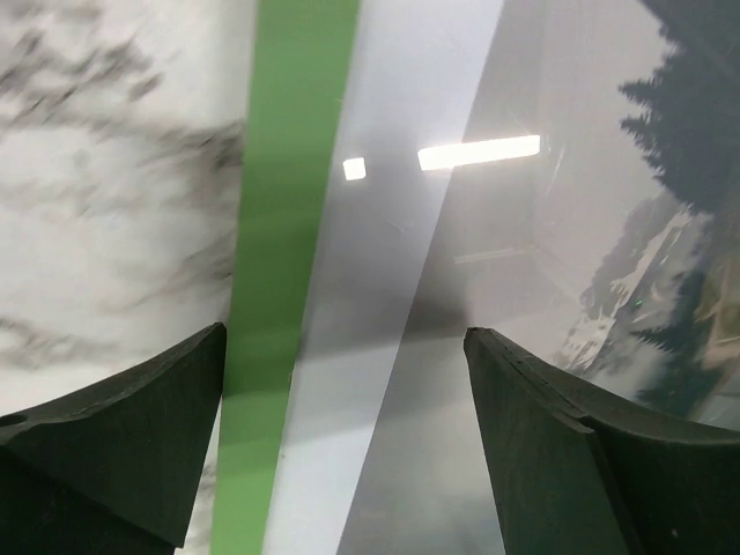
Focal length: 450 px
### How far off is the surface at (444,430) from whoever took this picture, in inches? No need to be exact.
8

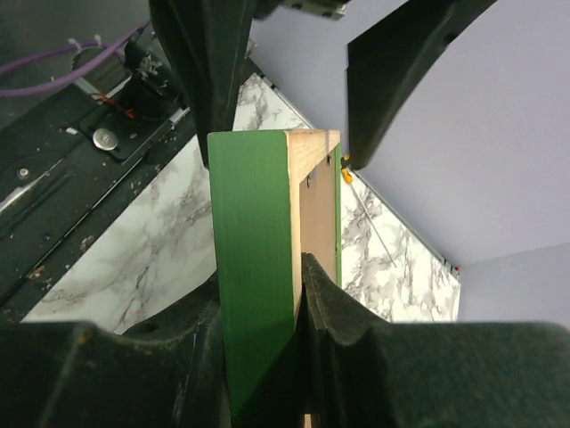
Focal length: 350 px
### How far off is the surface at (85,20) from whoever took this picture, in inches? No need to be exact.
19

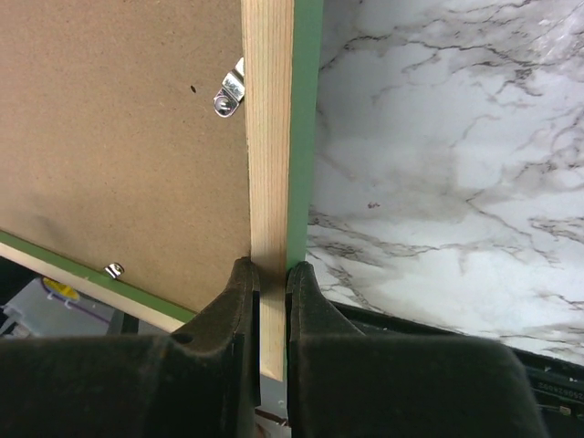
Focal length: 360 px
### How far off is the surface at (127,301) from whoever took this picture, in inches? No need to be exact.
8

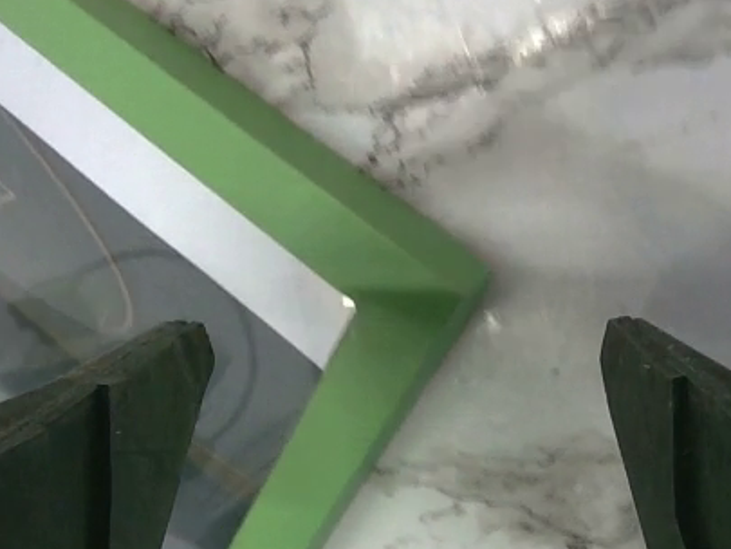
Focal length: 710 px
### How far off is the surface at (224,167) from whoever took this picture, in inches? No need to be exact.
7

